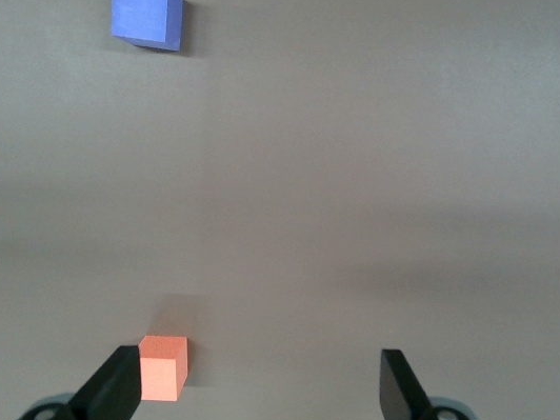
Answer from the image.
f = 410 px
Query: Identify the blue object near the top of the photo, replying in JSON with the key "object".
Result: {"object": "block"}
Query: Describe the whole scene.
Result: A plain grey surface holds two blocks: a blue one at the top left, cut off by the photo's edge, and an orange one at the lower left. Two black gripper fingers reach in from the bottom edge, and the orange block is right beside the left finger. The rest of the surface is empty apart from some soft shadows.
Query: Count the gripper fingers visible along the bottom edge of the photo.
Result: There are two gripper fingers visible.
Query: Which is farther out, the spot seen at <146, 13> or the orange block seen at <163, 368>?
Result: I think the orange block.
